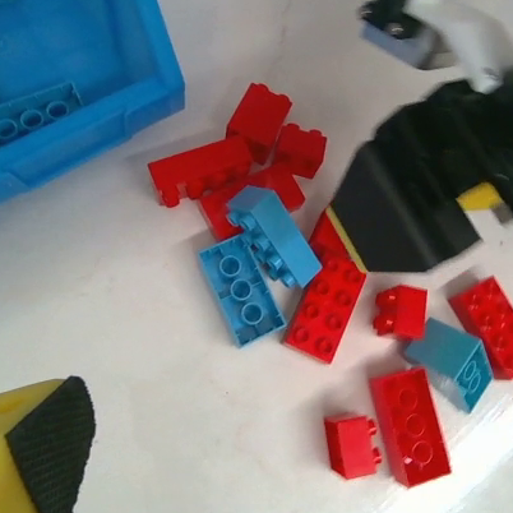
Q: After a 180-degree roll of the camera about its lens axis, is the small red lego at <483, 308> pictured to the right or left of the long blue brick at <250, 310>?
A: left
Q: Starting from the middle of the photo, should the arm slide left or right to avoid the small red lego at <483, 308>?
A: left
